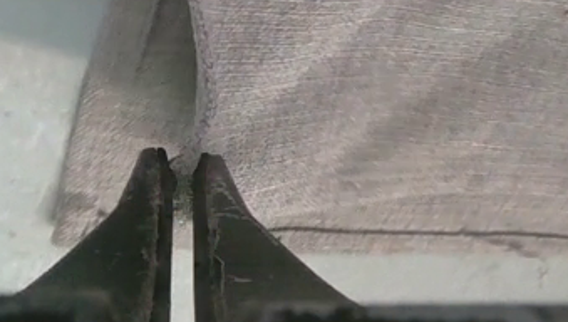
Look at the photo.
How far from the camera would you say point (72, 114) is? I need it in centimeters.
It's 16.1 centimeters away.

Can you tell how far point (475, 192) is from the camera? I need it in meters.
0.226 meters.

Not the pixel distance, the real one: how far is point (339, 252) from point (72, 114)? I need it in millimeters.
Somewhere around 95 millimeters.

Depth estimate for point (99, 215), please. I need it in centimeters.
It's roughly 18.1 centimeters from the lens.

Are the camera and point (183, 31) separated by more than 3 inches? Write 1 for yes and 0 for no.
1

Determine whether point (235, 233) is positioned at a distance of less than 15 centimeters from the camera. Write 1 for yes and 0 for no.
1

